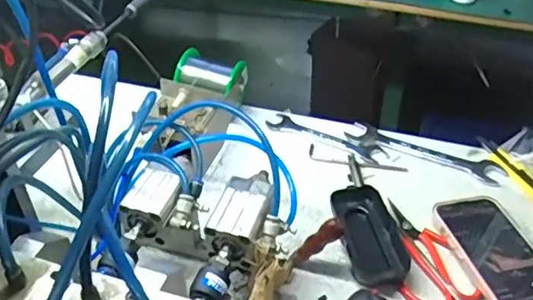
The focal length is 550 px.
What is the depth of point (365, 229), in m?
0.519
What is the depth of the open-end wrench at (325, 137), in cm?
66.5
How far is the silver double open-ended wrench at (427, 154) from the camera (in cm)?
63.7
